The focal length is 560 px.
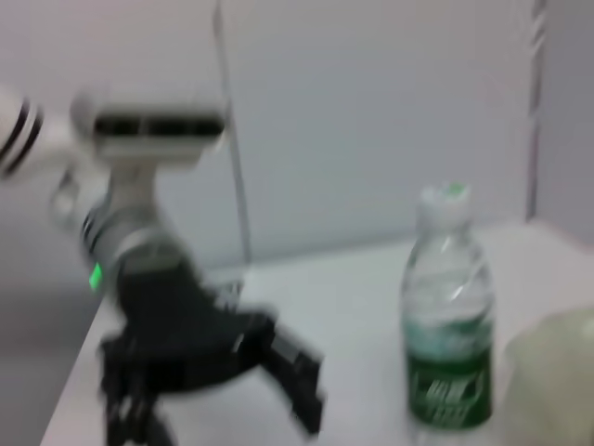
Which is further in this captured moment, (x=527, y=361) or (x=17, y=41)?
(x=17, y=41)

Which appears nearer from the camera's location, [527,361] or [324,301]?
[527,361]

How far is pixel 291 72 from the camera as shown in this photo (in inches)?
28.79

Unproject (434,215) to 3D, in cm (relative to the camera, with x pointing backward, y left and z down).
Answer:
(-34.5, -8.1, -0.6)

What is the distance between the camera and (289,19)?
711 mm

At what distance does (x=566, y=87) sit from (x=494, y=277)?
0.814 feet

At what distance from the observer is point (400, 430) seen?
17.12 inches

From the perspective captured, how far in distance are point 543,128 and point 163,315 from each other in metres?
0.613

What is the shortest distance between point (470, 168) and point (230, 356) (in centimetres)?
59.0

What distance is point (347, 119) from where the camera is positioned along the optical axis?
0.758 metres

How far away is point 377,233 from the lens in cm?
81.1

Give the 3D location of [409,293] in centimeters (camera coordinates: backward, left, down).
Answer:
(-36.7, -7.0, 4.5)

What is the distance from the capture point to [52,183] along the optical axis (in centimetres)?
70.2

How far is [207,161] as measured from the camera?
0.751 meters

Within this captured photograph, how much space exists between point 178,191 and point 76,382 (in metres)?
0.284

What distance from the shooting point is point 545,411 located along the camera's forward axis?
1.246 feet
